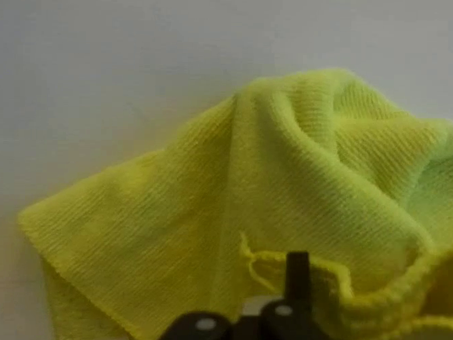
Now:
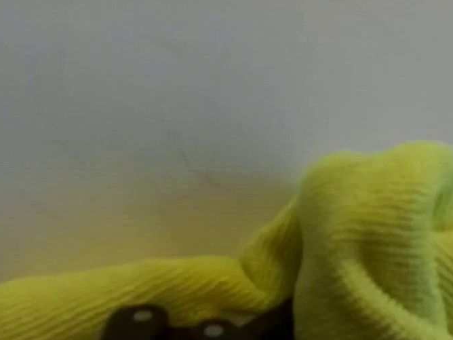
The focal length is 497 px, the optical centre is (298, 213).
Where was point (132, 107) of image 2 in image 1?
[201, 45]
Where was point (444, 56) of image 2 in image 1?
[413, 17]
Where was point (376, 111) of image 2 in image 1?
[362, 54]
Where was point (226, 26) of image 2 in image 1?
out of view
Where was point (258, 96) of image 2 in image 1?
[283, 40]
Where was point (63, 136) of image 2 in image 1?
[156, 62]
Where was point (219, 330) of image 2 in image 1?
on the gripper
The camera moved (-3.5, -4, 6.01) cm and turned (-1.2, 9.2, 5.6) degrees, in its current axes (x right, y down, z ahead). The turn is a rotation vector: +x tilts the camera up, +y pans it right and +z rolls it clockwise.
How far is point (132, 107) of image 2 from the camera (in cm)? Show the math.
Match in image 1: (201, 45)
Lens distortion: small
Without the rotation = (201, 45) rotated by (1.2, -9.2, -5.6) degrees = (96, 40)
Shift in y = 40 - 107 = -67 px
Pixels from centre = 40 - 213 = -173 px
Depth = (focal length * move down - pixels from centre * move ahead) / shift = (497 * (-4) - (-173) * 6.01) / (-67) = (-1988 - (-1039.73)) / (-67) = -948.27 / (-67) = 14.2 cm
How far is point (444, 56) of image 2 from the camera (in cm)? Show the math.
Match in image 1: (413, 17)
Lens distortion: small
Without the rotation = (413, 17) rotated by (1.2, -9.2, -5.6) degrees = (312, 3)
Shift in x = 312 - 444 = -132 px
Pixels from centre = 312 - 298 = 14 px
Depth = (focal length * move right - pixels from centre * move ahead) / shift = (497 * (-3.5) - 14 * 6.01) / (-132) = (-1739.5 - 84.14) / (-132) = -1823.64 / (-132) = 13.8 cm
